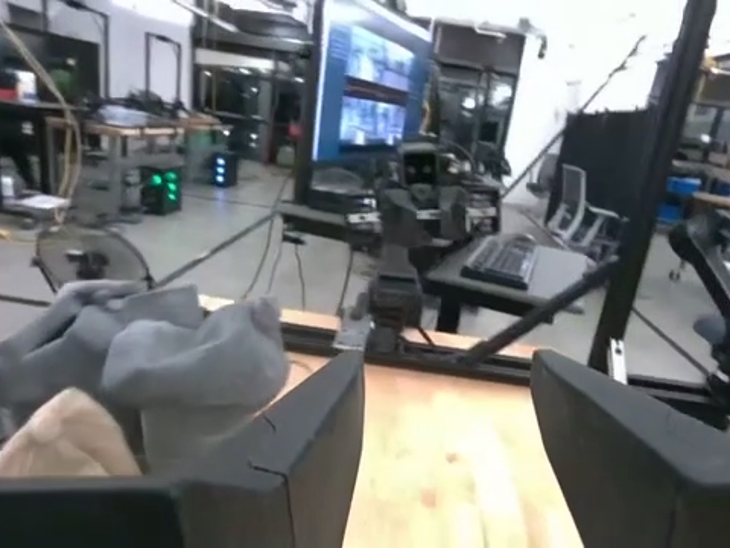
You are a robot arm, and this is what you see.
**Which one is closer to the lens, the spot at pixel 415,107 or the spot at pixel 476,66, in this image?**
The spot at pixel 415,107.

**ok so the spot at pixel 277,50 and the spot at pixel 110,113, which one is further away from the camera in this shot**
The spot at pixel 277,50.

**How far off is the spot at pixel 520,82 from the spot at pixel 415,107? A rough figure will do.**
3.4 m.

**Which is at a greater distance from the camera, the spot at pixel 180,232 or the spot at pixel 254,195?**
The spot at pixel 254,195.

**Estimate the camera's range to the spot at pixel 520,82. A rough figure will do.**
4.6 m.

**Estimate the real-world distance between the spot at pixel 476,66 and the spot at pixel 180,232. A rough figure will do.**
3.1 m.

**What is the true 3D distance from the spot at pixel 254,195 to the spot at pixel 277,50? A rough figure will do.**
1.6 m.

